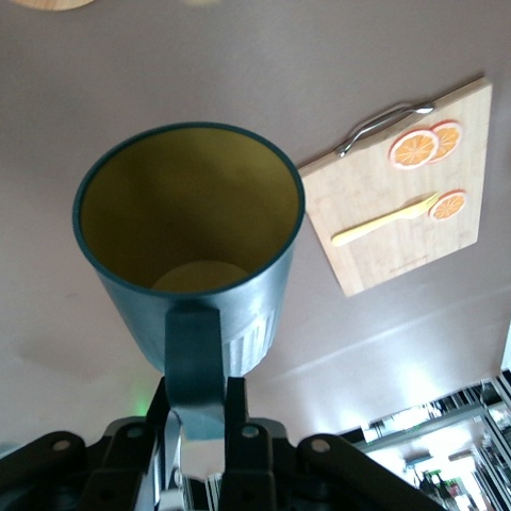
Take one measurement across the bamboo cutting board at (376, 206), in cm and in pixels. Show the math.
True size ~ 23.8 cm
Opposite edges: (318, 234), (485, 157)
Size in pixels = sqrt((485 - 318)**2 + (234 - 157)**2) = 184 px
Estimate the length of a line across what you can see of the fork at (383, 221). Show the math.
True size ~ 15.6 cm
Opposite edges: (333, 242), (436, 200)
Size in pixels = sqrt((436 - 333)**2 + (242 - 200)**2) = 111 px
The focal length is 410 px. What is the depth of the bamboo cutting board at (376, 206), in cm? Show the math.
Distance = focal length * true size / size in pixels = 410 * 23.8 / 184 = 53.0 cm
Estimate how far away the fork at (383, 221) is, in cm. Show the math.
Distance = focal length * true size / size in pixels = 410 * 15.6 / 111 = 57.6 cm
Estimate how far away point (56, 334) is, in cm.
65.7
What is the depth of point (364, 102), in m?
0.450
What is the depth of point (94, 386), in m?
0.825
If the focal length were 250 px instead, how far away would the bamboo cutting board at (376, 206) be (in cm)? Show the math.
Distance = focal length * true size / size in pixels = 250 * 23.8 / 184 = 32.3 cm
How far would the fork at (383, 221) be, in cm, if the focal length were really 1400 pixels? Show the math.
Distance = focal length * true size / size in pixels = 1400 * 15.6 / 111 = 196.8 cm
